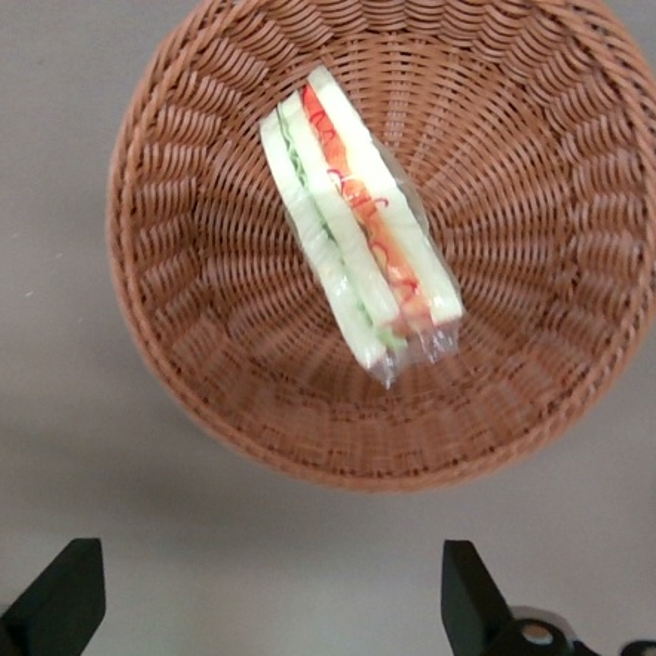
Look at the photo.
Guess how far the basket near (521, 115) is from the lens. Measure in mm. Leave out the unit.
308
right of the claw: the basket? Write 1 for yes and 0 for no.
1
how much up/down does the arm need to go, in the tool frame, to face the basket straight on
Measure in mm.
160 up
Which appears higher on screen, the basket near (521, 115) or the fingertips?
the basket near (521, 115)
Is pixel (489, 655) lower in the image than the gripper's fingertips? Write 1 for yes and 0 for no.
1
